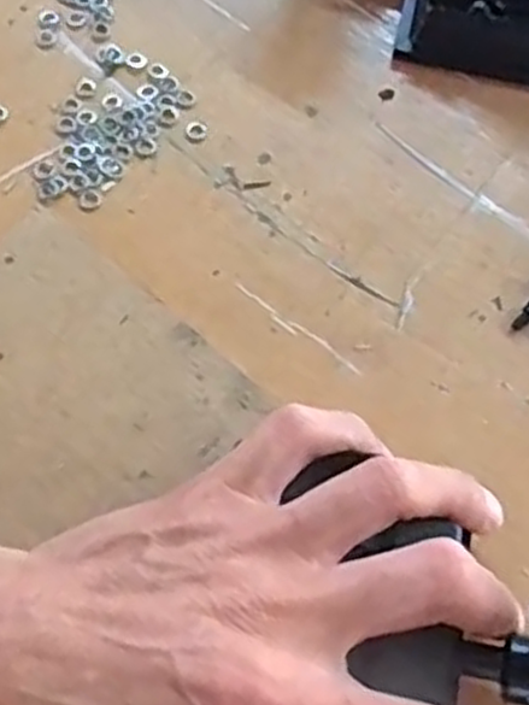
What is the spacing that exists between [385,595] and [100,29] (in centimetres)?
26.4

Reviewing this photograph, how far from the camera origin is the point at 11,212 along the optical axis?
1.068ft

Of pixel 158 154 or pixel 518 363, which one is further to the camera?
pixel 158 154

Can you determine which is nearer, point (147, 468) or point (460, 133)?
point (147, 468)

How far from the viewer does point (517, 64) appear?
1.188 ft

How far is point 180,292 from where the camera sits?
0.31 m

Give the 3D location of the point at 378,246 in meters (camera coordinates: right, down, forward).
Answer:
(0.042, -0.039, 0.326)

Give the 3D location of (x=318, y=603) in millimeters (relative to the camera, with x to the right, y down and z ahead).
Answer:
(13, 61, 217)

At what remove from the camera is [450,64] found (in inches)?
14.33

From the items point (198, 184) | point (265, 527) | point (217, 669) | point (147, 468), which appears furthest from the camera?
point (198, 184)

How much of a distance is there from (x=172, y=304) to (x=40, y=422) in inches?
2.41

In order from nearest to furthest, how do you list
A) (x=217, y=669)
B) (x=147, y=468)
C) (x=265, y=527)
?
(x=217, y=669)
(x=265, y=527)
(x=147, y=468)

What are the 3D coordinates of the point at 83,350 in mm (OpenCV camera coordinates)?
(-62, -1, 302)

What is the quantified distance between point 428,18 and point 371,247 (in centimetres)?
10.5

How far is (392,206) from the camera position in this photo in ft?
1.10

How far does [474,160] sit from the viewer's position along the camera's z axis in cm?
34.7

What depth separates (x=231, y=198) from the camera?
0.33 metres

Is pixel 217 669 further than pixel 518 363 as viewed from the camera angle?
No

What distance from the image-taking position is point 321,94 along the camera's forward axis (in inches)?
14.17

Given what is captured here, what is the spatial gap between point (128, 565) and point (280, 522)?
0.04 m

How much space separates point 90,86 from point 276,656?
9.44 inches

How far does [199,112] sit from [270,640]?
216 mm

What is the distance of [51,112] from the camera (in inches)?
13.71
